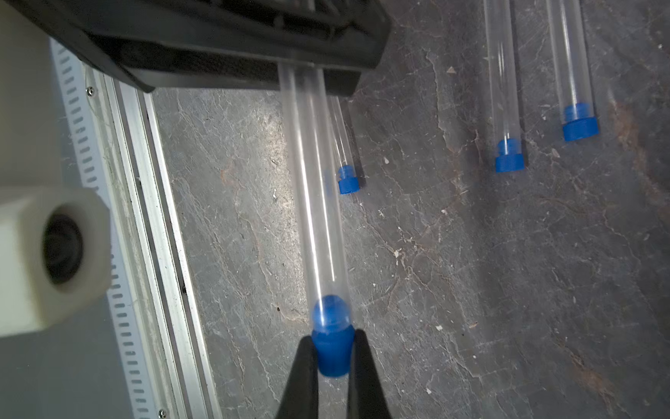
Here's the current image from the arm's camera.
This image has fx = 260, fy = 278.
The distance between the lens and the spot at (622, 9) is 17 cm.
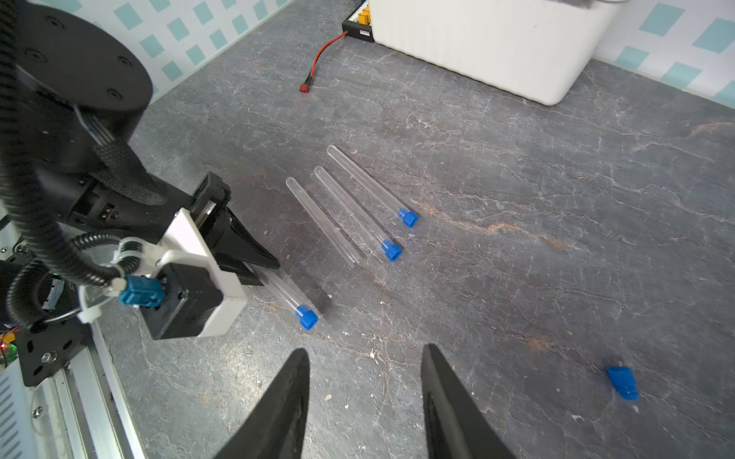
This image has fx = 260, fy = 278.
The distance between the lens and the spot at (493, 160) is 33 cm.
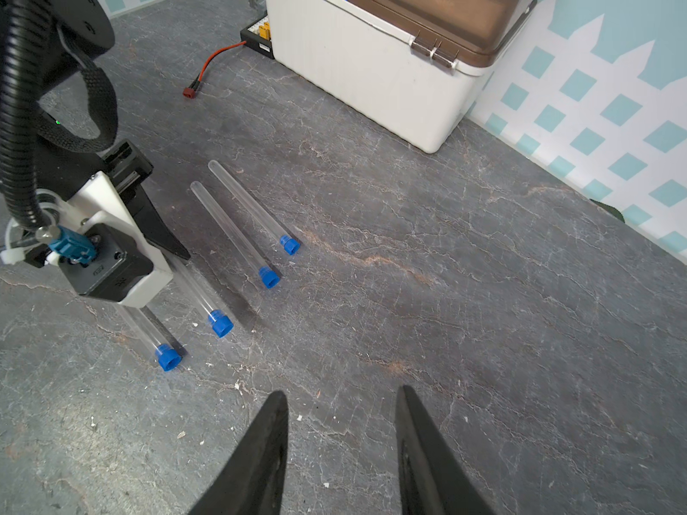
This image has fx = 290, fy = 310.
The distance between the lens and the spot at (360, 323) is 31 cm.
